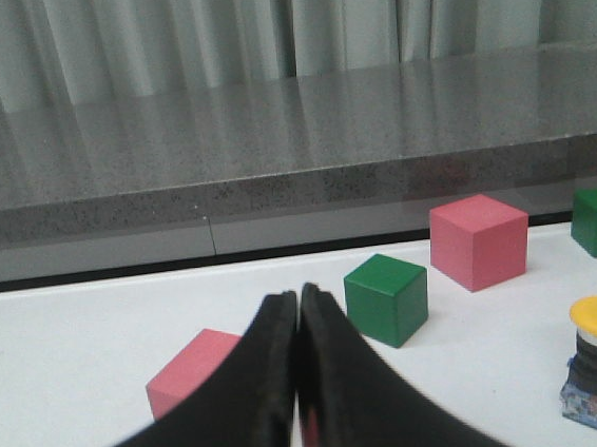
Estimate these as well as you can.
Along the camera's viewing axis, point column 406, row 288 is 392 mm out.
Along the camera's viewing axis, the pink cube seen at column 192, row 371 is 304 mm out.
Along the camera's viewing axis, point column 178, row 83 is 1060 mm out.
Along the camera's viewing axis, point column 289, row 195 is 518 mm out.
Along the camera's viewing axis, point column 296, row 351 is 103 mm out.
